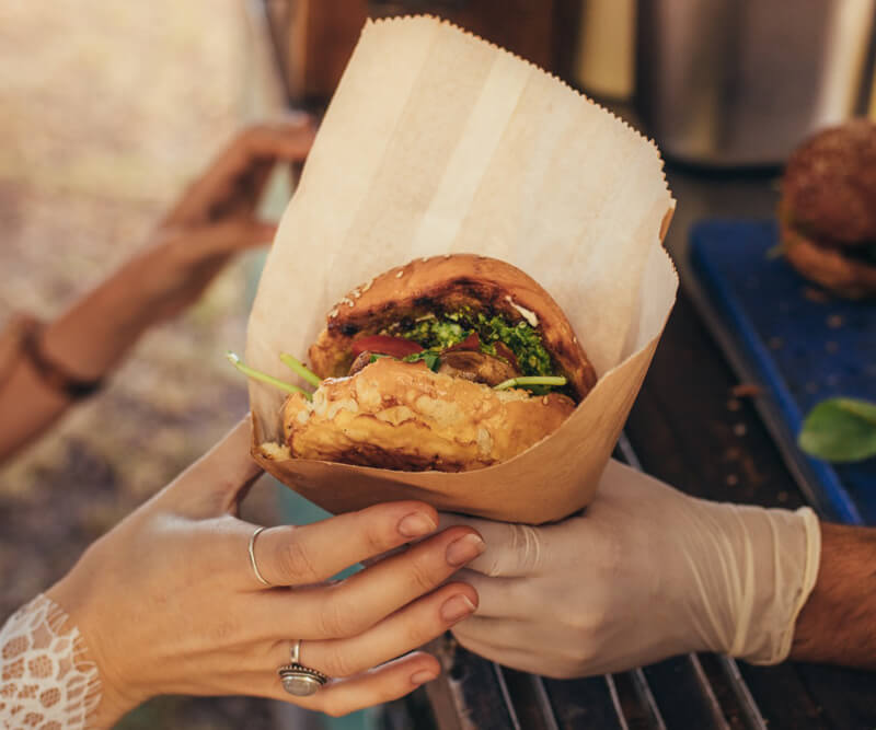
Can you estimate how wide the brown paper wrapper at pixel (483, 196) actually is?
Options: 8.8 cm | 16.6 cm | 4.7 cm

16.6 cm

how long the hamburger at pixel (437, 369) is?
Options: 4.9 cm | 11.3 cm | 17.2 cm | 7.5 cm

11.3 cm

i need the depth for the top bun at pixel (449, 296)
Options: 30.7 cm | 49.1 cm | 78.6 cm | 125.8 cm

49.1 cm

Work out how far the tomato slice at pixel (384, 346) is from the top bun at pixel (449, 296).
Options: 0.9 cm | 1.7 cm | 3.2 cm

3.2 cm

